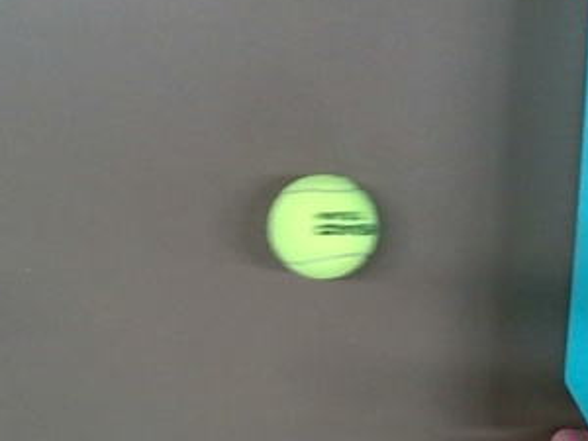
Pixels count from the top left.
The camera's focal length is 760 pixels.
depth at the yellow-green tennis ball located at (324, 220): 46.2 centimetres
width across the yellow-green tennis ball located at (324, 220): 6.8 centimetres
